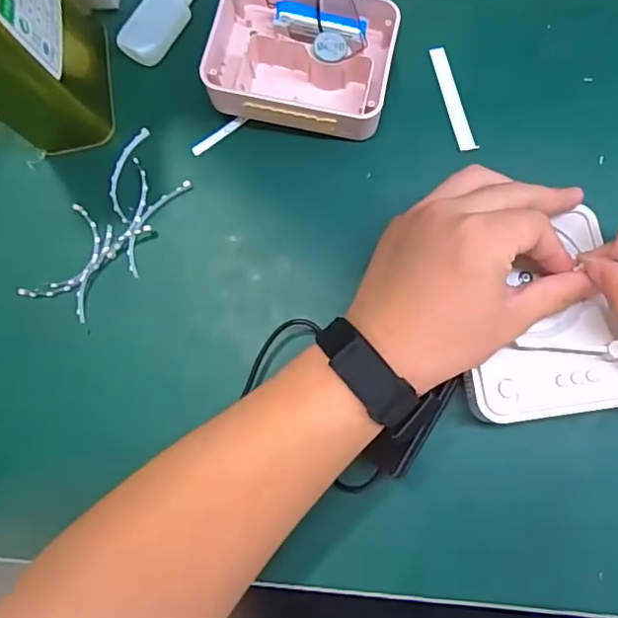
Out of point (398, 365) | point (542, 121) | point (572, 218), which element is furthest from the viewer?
point (542, 121)

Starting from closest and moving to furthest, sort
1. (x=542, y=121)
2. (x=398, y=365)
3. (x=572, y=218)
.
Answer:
(x=398, y=365)
(x=572, y=218)
(x=542, y=121)

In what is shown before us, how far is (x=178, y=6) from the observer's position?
1.431 ft

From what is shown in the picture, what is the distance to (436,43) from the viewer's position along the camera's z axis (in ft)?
1.35

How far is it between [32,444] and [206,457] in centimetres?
17.6

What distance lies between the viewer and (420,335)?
294 mm

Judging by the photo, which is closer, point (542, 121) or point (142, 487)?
point (142, 487)

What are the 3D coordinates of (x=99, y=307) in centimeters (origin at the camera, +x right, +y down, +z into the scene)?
(-14.5, -0.4, 42.1)

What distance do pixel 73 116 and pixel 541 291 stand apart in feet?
1.14

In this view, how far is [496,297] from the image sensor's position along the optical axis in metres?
0.29

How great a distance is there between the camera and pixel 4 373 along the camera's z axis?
41.8cm

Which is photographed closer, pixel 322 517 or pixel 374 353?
pixel 374 353

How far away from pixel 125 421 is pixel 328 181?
220 millimetres

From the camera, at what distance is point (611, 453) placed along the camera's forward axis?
0.36 metres

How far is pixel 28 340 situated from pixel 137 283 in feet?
0.26

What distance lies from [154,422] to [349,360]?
0.613 ft

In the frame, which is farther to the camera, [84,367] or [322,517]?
[84,367]

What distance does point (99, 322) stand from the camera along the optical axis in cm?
42.1

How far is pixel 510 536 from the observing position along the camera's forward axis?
0.37m

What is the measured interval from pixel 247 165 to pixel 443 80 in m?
0.16

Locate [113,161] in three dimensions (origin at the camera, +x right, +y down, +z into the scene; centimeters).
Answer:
(-14.5, -11.3, 43.2)

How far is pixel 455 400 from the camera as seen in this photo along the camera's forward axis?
372 mm

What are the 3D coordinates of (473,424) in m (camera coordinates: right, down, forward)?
(0.108, 0.073, 0.373)
